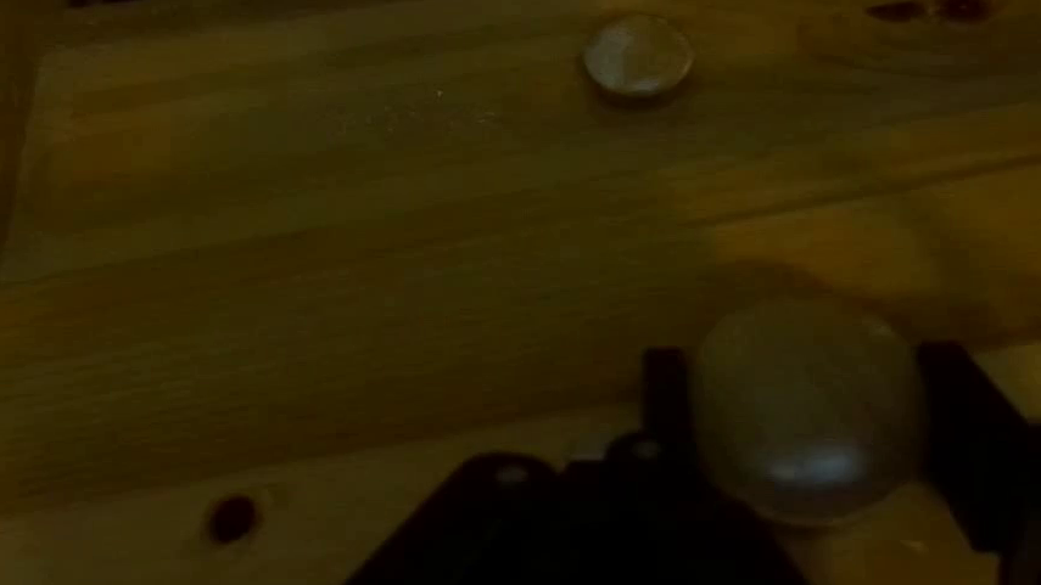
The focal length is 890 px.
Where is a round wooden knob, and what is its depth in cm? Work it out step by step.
Location: (809, 394)
Endpoints: (804, 300), (814, 524)
Size in pixels = √((814 - 804)² + (524 - 300)²) = 224 px
Physical size ≈ 4.0 cm
Distance = focal length · physical size / size in pixels = 890 · 4.0 / 224 = 15.9 cm
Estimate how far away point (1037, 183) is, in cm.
20.6
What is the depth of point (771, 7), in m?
0.402
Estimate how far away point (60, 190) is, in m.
0.365
